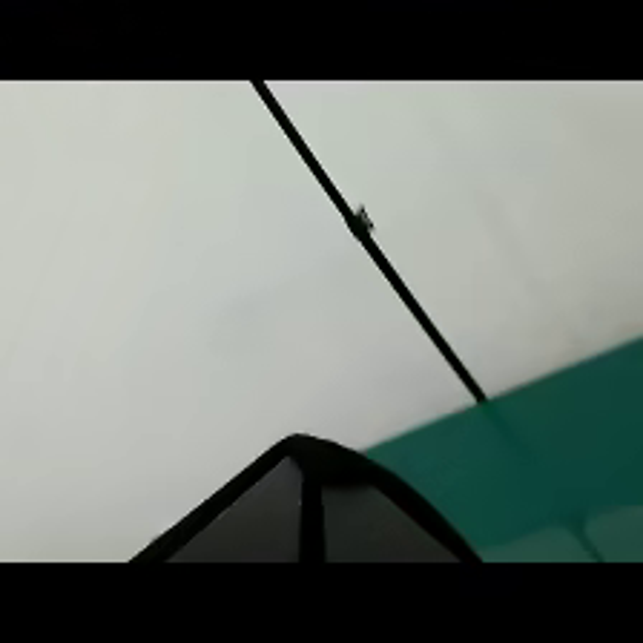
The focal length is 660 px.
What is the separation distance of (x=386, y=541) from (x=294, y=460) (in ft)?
0.152

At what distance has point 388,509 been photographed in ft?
0.407

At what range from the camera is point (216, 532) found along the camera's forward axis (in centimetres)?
11.6

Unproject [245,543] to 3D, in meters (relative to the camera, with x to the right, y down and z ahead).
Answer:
(-0.006, 0.032, 0.111)

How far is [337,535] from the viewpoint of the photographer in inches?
4.55

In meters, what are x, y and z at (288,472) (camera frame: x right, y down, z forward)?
(0.002, 0.026, 0.147)

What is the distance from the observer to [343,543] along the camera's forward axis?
0.112 metres

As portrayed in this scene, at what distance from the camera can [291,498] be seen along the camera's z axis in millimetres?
132

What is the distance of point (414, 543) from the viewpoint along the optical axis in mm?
110

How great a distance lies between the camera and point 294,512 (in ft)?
0.416

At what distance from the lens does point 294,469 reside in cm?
14.8

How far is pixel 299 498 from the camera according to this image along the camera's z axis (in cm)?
13.4

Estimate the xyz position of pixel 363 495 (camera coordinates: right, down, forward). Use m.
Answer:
(0.017, 0.028, 0.132)
